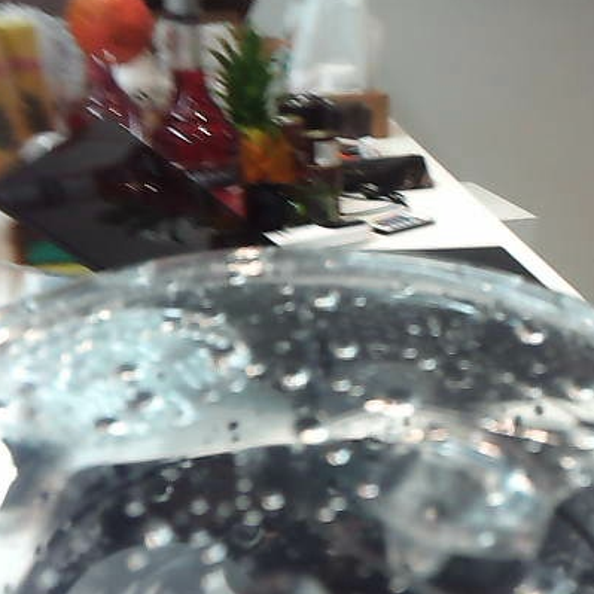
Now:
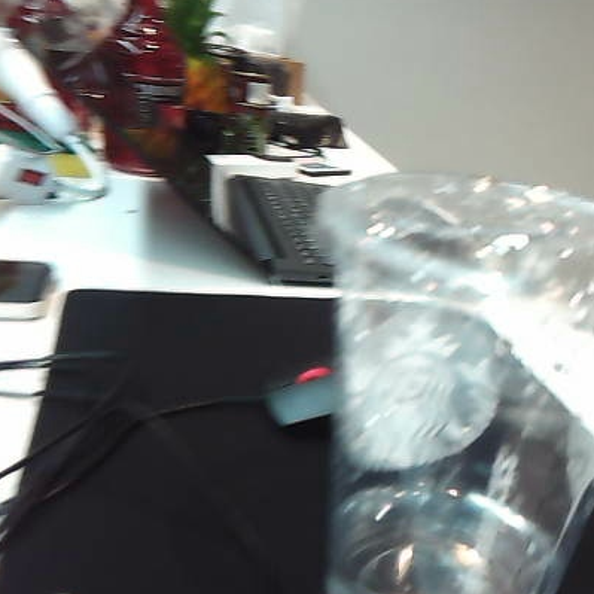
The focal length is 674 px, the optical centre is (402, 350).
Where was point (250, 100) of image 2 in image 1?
[319, 161]
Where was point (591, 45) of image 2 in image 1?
out of view
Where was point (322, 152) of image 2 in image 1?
[403, 198]
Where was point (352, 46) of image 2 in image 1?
[441, 62]
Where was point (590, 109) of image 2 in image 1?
out of view
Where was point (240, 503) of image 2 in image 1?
out of view
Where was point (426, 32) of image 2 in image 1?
[519, 33]
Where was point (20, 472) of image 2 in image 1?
out of view
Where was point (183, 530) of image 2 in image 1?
out of view
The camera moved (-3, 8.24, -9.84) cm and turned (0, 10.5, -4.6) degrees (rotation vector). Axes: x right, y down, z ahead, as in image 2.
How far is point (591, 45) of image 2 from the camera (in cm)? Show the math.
Match in image 1: out of view, so can't triangulate
Estimated depth ≈ 230.6 cm
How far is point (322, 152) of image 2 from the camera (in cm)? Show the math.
Match in image 1: (403, 198)
Lens distortion: small
With the camera's turn undone = (403, 198) rotated by (0, -10.5, 4.6) degrees = (291, 191)
Disparity in y = 191 − 152 = 39 px
Pixels from centre = 191 − 350 = -159 px
Depth = (focal length × move down − pixels from centre × move ahead) ÷ disparity = (674 × 8.24 − (-159) × (-9.84)) ÷ 39 = (5553.76 − 1564.56) ÷ 39 = 3989.2 ÷ 39 = 102.3 cm
